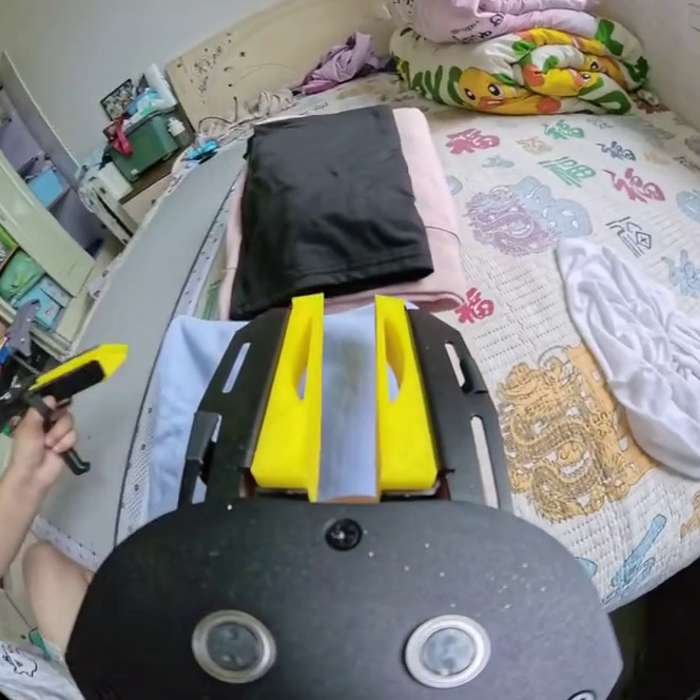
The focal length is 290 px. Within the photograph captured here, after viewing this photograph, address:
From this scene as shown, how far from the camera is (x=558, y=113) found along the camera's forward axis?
1.740 feet

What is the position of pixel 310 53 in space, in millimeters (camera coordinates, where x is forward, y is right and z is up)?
(1288, -261, 1921)

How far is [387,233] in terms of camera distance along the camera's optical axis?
29.6cm

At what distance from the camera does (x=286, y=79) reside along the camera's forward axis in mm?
1425

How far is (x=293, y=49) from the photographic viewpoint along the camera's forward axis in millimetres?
1260

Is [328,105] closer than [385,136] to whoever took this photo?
No

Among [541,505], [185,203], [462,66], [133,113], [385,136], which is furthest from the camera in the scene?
[133,113]

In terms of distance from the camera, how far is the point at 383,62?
1.216 m

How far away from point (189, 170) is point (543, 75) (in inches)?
66.50

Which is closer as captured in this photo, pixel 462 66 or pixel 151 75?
pixel 462 66

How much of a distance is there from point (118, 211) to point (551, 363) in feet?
8.706

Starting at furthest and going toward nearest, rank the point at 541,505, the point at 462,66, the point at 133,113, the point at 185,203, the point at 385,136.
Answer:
1. the point at 133,113
2. the point at 185,203
3. the point at 462,66
4. the point at 385,136
5. the point at 541,505

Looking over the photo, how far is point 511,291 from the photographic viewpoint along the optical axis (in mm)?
352

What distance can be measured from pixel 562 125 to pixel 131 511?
4.046 feet

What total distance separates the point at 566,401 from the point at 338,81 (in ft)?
6.389

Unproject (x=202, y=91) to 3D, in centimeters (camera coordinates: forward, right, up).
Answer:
(141.6, -107.6, 180.4)

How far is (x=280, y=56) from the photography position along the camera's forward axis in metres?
1.295

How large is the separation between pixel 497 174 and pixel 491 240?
205 mm

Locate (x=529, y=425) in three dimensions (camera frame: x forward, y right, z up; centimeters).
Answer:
(27.5, 18.7, -8.4)

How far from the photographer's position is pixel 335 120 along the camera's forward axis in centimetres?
41.2

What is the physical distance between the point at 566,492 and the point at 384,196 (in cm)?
37.3

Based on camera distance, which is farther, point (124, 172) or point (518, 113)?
point (124, 172)

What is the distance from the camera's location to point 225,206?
79.6 cm
